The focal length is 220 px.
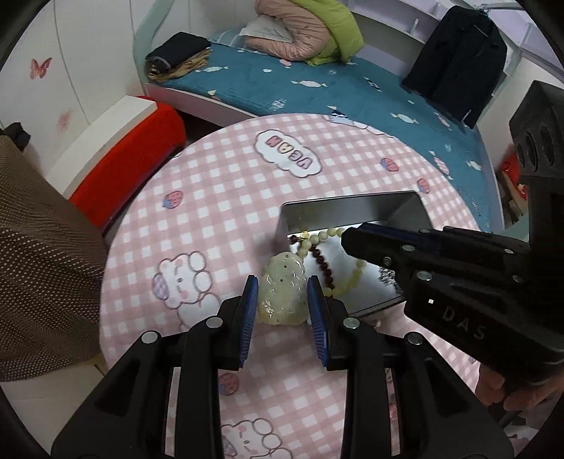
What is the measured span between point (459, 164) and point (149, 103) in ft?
4.960

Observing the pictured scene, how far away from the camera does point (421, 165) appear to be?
30.1 cm

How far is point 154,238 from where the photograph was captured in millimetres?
202

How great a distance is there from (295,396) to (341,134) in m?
0.339

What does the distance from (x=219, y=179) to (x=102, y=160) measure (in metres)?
0.821

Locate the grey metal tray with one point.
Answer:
[353,208]

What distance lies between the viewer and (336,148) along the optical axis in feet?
0.936

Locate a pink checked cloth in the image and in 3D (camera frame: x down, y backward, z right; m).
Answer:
(229, 184), at (-0.049, -0.239, -0.060)

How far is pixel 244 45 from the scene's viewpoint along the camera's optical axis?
0.972 metres

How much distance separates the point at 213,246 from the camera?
0.679 feet

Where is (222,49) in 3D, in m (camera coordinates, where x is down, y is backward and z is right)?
(-1.093, -0.968, -0.368)

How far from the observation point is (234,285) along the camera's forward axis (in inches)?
7.65

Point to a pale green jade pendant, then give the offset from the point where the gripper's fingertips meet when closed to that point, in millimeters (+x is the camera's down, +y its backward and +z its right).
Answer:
(282, 295), offset (3, 15, 0)

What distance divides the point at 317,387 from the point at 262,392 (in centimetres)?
5.2

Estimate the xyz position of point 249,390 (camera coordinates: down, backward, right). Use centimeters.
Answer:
(14.7, -15.3, -2.9)

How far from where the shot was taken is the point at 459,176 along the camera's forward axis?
728mm

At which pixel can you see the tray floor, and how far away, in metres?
(342, 266), 0.213 metres

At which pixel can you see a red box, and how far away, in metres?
(130, 155), 0.754 metres

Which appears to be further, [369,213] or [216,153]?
[216,153]

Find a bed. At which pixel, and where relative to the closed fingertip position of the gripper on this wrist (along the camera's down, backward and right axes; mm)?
(317, 85), offset (-709, -733, 170)

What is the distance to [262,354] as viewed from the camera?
17.0 centimetres

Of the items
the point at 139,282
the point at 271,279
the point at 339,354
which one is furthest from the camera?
the point at 139,282

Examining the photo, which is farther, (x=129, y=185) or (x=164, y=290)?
(x=129, y=185)
